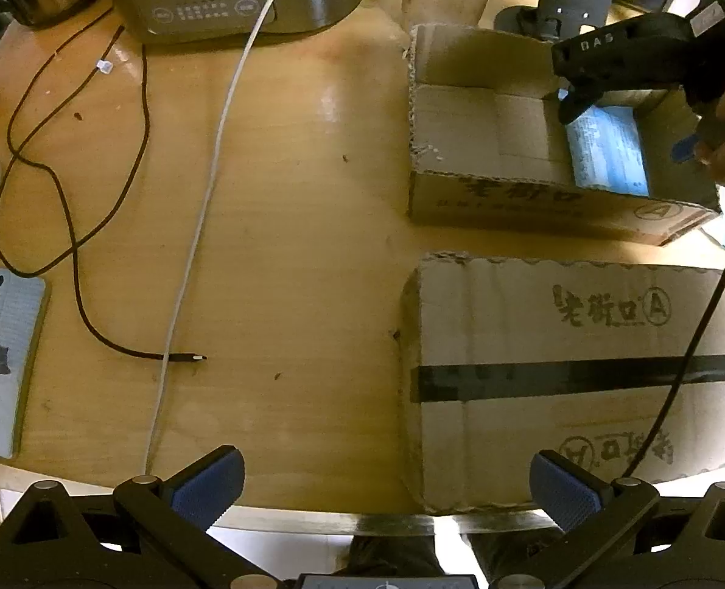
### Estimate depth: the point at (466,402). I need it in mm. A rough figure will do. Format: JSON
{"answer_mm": 211}

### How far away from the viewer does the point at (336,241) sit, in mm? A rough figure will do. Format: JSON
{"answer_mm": 319}

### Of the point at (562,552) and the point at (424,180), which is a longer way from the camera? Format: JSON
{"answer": "point at (424,180)"}

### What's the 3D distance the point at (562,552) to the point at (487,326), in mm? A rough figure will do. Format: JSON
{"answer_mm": 164}

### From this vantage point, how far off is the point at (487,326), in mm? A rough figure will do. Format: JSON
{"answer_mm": 220}

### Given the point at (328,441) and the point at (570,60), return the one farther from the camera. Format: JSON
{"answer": "point at (328,441)"}

